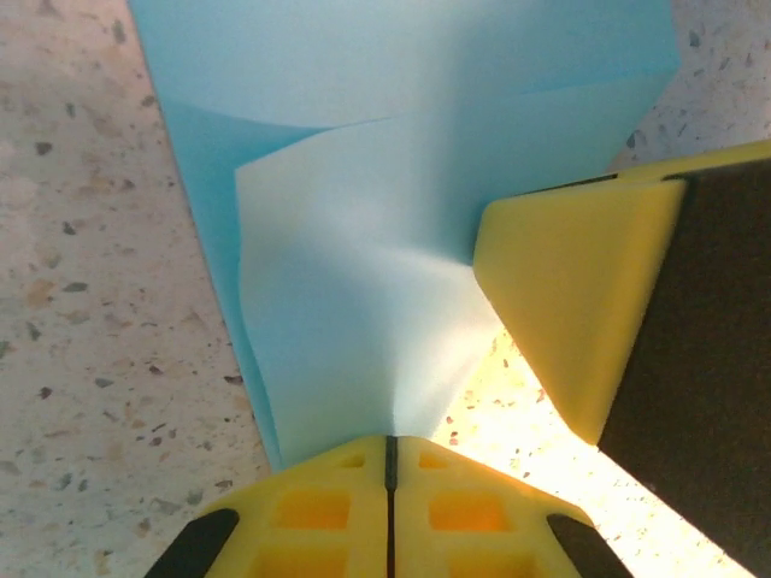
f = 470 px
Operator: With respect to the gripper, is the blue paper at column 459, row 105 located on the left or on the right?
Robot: Right.
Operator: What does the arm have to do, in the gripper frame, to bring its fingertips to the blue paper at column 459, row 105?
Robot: Right: 11 mm, up: 64 mm, forward: 20 mm.
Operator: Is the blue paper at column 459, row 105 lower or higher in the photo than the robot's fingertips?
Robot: Higher.
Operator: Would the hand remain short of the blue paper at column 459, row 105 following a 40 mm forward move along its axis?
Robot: No.
